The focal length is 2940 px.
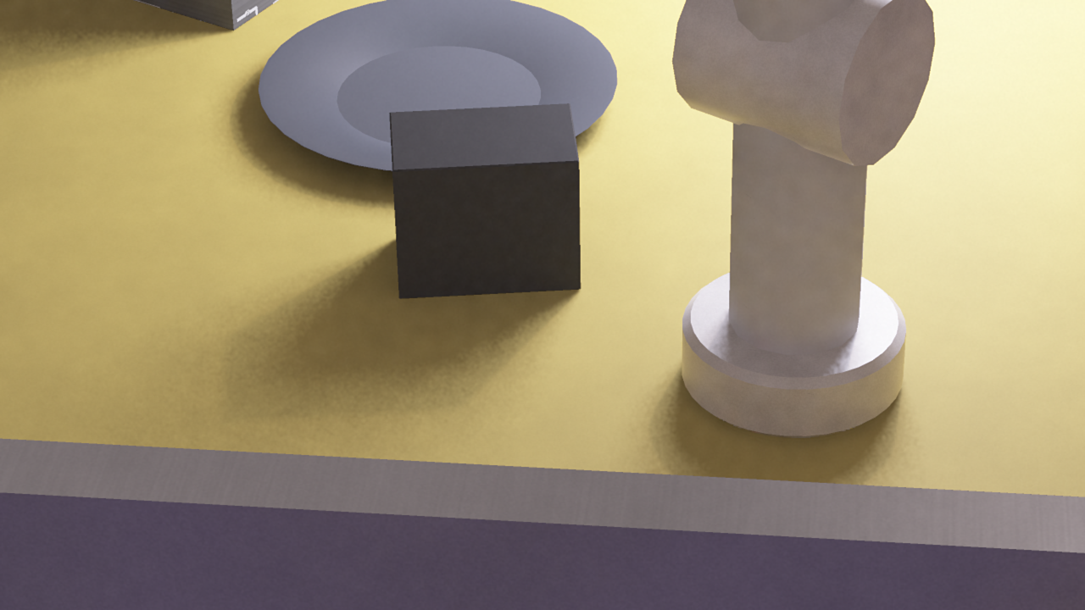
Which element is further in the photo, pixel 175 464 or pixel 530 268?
pixel 530 268

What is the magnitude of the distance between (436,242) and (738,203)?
0.184 meters

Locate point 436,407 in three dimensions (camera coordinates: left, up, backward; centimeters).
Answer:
(5.1, -5.0, -141.7)

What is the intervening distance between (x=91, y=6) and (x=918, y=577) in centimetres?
119.4

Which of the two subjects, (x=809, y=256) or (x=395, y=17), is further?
(x=395, y=17)

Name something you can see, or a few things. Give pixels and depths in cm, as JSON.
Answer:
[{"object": "box", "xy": [486, 201], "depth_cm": 146.6}]

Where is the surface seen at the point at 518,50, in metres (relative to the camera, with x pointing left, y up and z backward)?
(0.014, 0.147, -1.695)

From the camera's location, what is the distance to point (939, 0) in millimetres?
1751

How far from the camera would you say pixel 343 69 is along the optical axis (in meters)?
1.682

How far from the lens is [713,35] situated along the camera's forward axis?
1311mm

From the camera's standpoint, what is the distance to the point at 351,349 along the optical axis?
1.459 meters

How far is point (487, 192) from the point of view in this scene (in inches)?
57.61

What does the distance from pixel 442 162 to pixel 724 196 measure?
7.34 inches

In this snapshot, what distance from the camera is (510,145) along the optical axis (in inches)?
57.90

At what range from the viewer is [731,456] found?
4.531ft

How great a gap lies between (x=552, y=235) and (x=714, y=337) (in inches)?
4.78

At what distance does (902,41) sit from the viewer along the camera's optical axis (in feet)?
4.295
